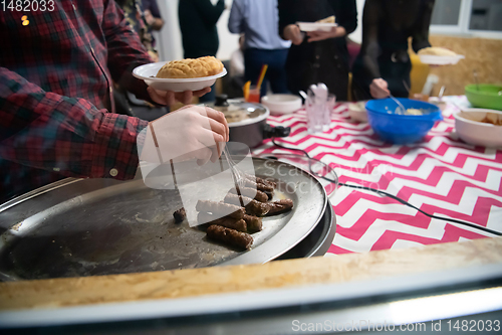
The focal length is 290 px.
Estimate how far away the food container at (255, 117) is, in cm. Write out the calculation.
Edge pixels: (213, 106), (290, 133)
Real size ≈ 26.9 cm
Apparent size = sqrt((290 - 213)^2 + (133 - 106)^2) = 82 px
Depth = focal length * real size / apparent size = 290 * 26.9 / 82 = 95.1 cm
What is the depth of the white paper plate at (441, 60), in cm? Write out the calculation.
Edge pixels: (419, 58), (463, 58)
Real size ≈ 17.4 cm
Apparent size = 463 - 419 = 44 px
Depth = focal length * real size / apparent size = 290 * 17.4 / 44 = 114.7 cm
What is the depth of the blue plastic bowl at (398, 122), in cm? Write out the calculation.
Edge pixels: (368, 118), (442, 118)
Real size ≈ 29.1 cm
Apparent size = 442 - 368 = 74 px
Depth = focal length * real size / apparent size = 290 * 29.1 / 74 = 114.0 cm
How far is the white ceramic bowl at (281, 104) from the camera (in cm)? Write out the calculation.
Edge pixels: (261, 102), (302, 102)
Real size ≈ 20.1 cm
Apparent size = 302 - 261 = 41 px
Depth = focal length * real size / apparent size = 290 * 20.1 / 41 = 142.2 cm
